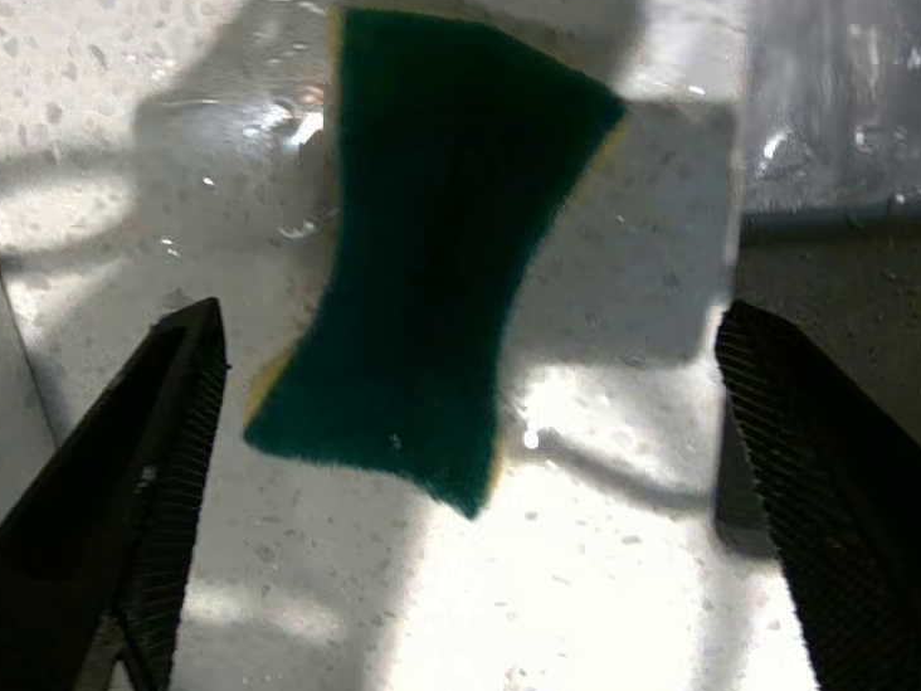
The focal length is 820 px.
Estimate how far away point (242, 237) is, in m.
0.181
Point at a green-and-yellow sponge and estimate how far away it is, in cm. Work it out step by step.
Pixel: (429, 254)
Edge pixels: (356, 467), (494, 29)
Size in pixels = √((494 - 356)² + (467 - 29)²) = 459 px
True size ≈ 9.4 cm
Distance = focal length × true size / size in pixels = 820 × 9.4 / 459 = 16.8 cm
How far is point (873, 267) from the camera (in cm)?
35.3
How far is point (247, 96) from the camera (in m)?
0.167
